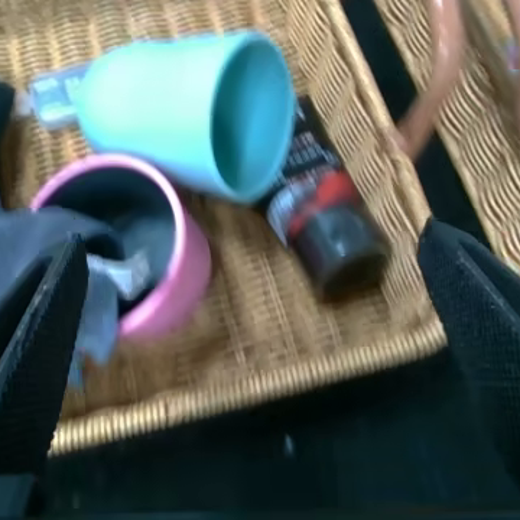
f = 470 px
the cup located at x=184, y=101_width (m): 0.065
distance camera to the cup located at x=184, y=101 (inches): 8.1
